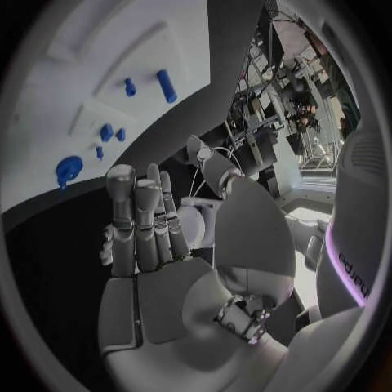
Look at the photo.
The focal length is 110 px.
### The spot at pixel (164, 124) or the blue peg at (167, 86), farther from camera?
spot at pixel (164, 124)

### Give me the depth of the spot at pixel (226, 105). Measure in inches. No need to be exact. Just the number.
15

### dist the spot at pixel (226, 105) to the blue peg at (167, 86) in inches? No need to be exact. Just the number.
14

### Is the distance from the camera to the spot at pixel (284, 171) greater than the distance to the spot at pixel (103, 147)? (Y/N)
Y

